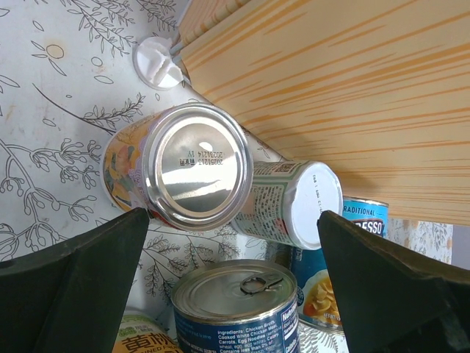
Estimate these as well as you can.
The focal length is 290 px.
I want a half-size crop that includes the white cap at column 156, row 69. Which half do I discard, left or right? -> Right
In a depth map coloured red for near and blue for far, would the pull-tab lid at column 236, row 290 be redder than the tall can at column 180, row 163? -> No
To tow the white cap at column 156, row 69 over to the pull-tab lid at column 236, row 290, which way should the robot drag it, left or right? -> Right
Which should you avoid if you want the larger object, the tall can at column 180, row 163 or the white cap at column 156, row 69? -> The white cap
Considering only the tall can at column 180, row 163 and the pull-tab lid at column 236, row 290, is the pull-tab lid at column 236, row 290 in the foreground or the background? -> The background
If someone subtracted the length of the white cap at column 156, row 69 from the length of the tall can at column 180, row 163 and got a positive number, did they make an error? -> No
